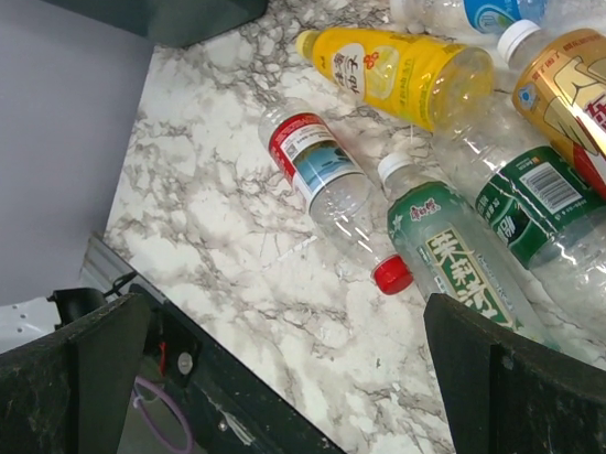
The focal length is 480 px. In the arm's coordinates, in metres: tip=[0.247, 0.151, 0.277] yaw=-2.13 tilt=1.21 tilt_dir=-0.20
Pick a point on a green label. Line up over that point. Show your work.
Green label: at (537, 197)
Spot straight below the gripper: (547, 316)
Gap right in the image ~ 0.019 m, after correcting for the viewing angle (in raw pixels, the point is left of the landing spot)
Gap up in the image ~ 0.071 m
Image right, in the arm's axes = (cos(yaw), sin(yaw)) = (cos(-2.13), sin(-2.13)) = (-0.531, -0.848)
Image up, in the arm's axes = (-sin(yaw), cos(yaw)) = (0.848, -0.531)
Move = gap right * image right + gap up * image up = 0.019 * (-0.531, -0.848) + 0.071 * (0.848, -0.531) = (0.050, -0.054) m
Target = tip + move = (0.247, 0.151) + (0.050, -0.054) = (0.297, 0.097) m
Length of the move = sqrt(0.050**2 + (-0.054)**2) = 0.074 m
Lined up already (within 0.02 m)? 0.074 >= 0.02, so no
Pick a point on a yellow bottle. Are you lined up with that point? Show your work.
Yellow bottle: at (420, 76)
Spot straight below the gripper: (547, 316)
Gap right in the image ~ -0.048 m
Gap up in the image ~ 0.174 m
Image right, in the arm's axes = (cos(yaw), sin(yaw)) = (cos(-2.13), sin(-2.13)) = (-0.531, -0.848)
Image up, in the arm's axes = (-sin(yaw), cos(yaw)) = (0.848, -0.531)
Move = gap right * image right + gap up * image up = -0.048 * (-0.531, -0.848) + 0.174 * (0.848, -0.531) = (0.173, -0.052) m
Target = tip + move = (0.247, 0.151) + (0.173, -0.052) = (0.420, 0.099) m
Length of the move = sqrt(0.173**2 + (-0.052)**2) = 0.181 m
Lined up (within 0.02 m)? 0.181 >= 0.02, so no
